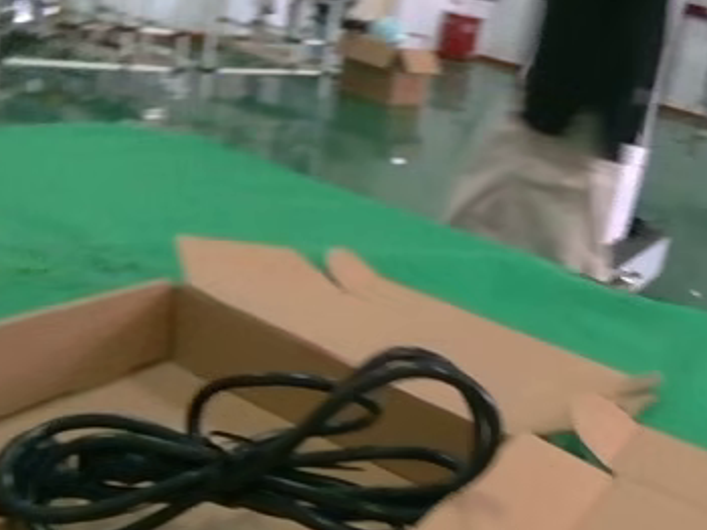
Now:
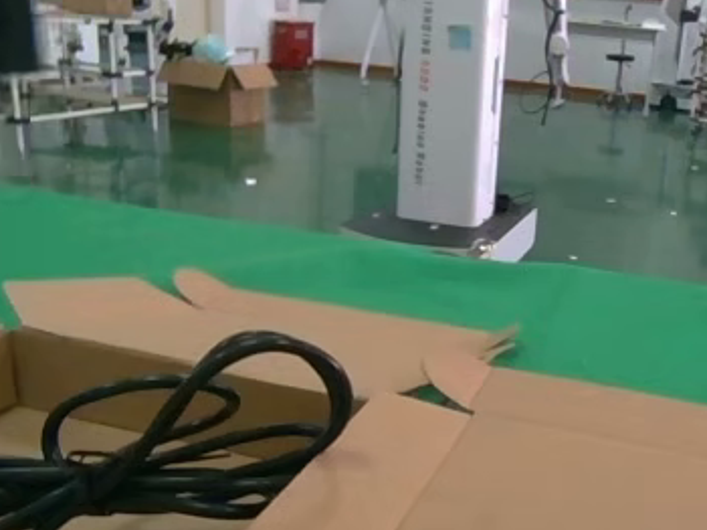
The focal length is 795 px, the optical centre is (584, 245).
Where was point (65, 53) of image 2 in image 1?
[258, 15]
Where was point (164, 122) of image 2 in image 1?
[332, 91]
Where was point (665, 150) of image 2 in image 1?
out of view
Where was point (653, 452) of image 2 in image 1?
out of view
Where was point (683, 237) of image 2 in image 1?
out of view
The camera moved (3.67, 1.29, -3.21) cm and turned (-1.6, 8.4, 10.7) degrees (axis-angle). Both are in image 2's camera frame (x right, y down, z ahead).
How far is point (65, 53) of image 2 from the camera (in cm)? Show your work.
Match in image 1: (258, 15)
Lens distortion: too large to triangulate
Depth ~ 496.8 cm
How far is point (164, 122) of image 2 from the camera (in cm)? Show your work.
Match in image 1: (332, 91)
Lens distortion: small
Corrected for the turn = (332, 91) rotated by (1.6, -8.4, -10.7) degrees = (167, 122)
Shift in x = 167 - 164 = 3 px, too small to triangulate
Depth ~ 504.7 cm
